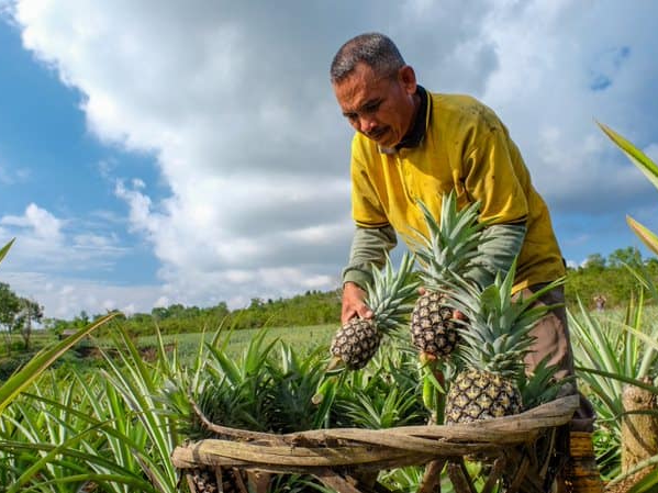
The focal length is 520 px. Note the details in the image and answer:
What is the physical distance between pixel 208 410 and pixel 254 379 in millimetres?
153

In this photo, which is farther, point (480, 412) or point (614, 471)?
point (614, 471)

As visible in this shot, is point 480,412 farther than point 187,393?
No

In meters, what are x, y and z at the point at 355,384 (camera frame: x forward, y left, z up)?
(2.06, -0.10, -0.54)

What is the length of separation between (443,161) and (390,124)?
0.23 m

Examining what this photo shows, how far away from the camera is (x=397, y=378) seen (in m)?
1.77

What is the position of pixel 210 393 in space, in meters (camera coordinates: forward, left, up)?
(1.47, 0.34, -0.42)

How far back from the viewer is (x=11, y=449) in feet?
6.43

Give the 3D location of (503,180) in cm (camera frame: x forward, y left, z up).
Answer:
(165, -55, 21)

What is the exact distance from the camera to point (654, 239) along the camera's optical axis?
4.41ft

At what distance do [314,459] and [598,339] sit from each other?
2003mm

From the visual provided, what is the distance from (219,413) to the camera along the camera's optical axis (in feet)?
4.79

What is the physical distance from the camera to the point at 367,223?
7.29 feet

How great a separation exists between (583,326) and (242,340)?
16528mm

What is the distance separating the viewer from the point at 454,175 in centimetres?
178

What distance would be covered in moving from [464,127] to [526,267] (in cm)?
58

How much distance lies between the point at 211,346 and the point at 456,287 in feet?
2.38

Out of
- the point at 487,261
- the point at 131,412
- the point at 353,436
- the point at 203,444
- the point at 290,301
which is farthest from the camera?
the point at 290,301

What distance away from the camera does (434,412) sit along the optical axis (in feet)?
4.82

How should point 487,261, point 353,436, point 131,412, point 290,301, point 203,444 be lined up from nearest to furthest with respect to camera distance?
point 353,436, point 203,444, point 487,261, point 131,412, point 290,301

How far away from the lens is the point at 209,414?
1443 mm

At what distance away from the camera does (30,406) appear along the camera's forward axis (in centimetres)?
251
